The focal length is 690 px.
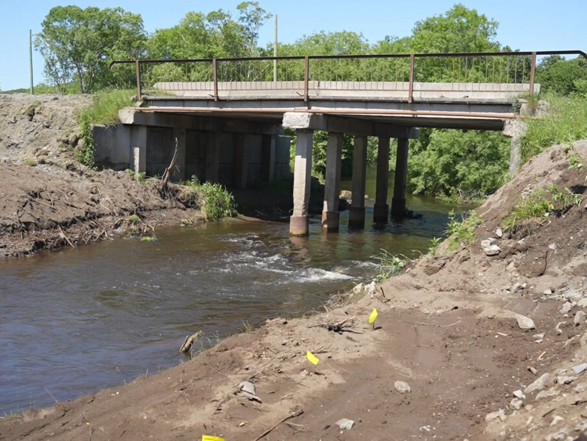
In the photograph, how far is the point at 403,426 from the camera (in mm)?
5415

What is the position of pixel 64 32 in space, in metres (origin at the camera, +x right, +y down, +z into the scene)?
(-12.94, -10.57, 39.21)

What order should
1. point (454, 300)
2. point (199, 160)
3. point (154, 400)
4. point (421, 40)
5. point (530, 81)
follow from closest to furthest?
point (154, 400)
point (454, 300)
point (530, 81)
point (199, 160)
point (421, 40)

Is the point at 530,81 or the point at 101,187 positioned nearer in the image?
the point at 530,81

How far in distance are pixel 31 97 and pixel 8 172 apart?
9.18 metres

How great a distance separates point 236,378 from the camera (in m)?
6.34

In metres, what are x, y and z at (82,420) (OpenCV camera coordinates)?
(-1.82, 1.72, 5.98)

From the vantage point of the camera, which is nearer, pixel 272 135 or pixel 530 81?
pixel 530 81

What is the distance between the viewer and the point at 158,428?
550cm

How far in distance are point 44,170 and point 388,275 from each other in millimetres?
13425

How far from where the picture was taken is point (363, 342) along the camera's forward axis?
7.08m

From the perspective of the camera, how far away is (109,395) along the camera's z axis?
662 centimetres

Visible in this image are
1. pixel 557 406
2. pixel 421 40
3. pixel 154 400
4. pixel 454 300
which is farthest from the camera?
pixel 421 40

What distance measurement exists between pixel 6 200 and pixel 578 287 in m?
13.5

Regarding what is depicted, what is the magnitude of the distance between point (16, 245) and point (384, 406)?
12.1 meters

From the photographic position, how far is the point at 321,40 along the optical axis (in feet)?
191

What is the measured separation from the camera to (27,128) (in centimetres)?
2435

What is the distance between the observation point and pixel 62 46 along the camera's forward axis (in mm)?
39550

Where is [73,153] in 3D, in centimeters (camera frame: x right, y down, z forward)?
(-709, -214, 2237)

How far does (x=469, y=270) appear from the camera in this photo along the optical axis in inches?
364

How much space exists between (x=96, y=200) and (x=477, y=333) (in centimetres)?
1454

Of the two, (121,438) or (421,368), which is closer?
(121,438)

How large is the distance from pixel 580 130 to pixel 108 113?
15.6 meters
